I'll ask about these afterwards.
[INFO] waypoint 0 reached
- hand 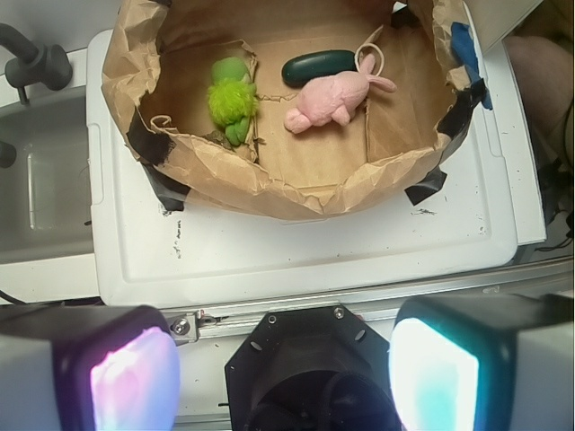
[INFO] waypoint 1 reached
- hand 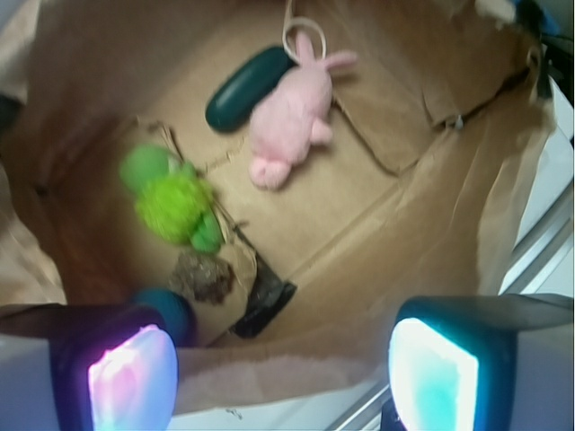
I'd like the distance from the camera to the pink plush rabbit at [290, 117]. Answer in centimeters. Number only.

17.0

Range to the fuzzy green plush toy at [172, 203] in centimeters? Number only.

16.8

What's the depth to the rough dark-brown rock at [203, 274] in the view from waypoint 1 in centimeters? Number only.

17.5

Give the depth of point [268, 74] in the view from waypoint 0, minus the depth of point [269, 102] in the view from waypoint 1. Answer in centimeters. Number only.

11.6

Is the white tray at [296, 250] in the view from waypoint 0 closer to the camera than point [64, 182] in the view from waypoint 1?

No

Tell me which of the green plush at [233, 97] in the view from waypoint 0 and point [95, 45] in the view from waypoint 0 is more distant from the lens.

point [95, 45] in the view from waypoint 0

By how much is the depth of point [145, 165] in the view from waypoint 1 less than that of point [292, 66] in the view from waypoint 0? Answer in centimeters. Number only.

10.3

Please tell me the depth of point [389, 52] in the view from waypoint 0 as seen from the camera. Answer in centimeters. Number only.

28.8

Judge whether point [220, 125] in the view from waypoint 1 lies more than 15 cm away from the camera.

Yes

